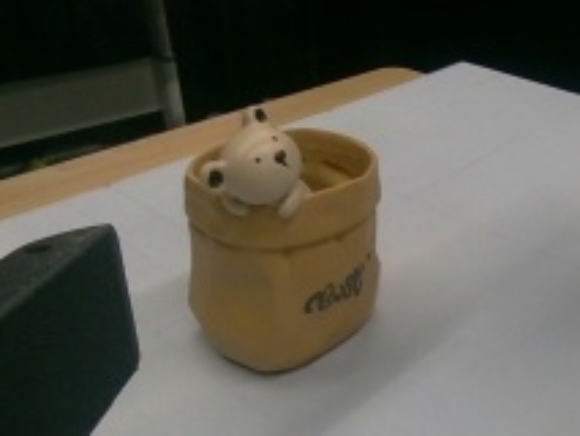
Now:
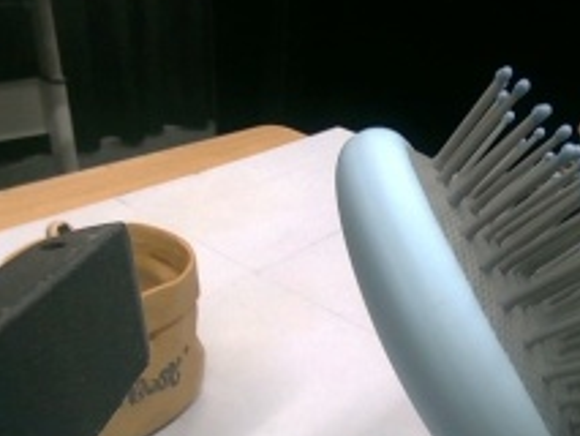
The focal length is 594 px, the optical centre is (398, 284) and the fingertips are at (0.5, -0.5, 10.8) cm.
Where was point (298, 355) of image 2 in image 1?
[469, 275]
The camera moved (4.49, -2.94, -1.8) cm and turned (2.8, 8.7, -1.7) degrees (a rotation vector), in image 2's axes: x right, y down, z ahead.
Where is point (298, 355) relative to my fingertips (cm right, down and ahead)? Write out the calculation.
Same point in image 1: (469, 275)
Lens distortion: small
Without the rotation = (469, 275) rotated by (-2.8, -8.7, 1.7) degrees = (378, 305)
Parallax in x = 378 - 298 = 80 px
Pixels from centre = 378 - 398 = -20 px
Depth = (focal length × move right - pixels from centre × move ahead) / parallax = (594 × 4.49 - (-20) × (-1.8)) / 80 = (2667.06 - 36) / 80 = 2631.06 / 80 = 32.9 cm
Right of the camera = (x - centre x) × depth / focal length = (298 - 398) × 32.9 / 594 = -5.5 cm
Down from the camera = (y - centre y) × depth / focal length = (355 - 284) × 32.9 / 594 = 3.9 cm
From the fingertips = (right, down, depth) - fingertips = (-5.5, 3.9, 32.9) - (0.5, -0.5, 10.8) = (-6.0, 4.4, 22.1) cm
Between the fingers? no
